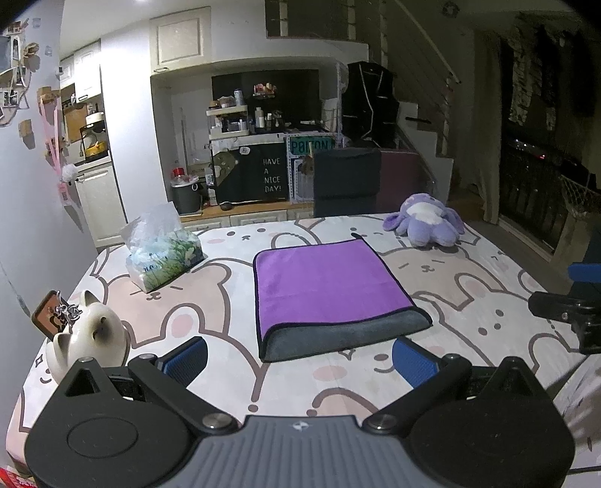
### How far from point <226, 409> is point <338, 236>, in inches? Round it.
21 in

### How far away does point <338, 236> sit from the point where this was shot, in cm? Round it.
75 cm

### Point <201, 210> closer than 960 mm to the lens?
no

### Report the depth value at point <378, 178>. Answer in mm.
1451 mm

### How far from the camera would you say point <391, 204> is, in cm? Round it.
218 cm

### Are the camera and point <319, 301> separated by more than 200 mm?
yes

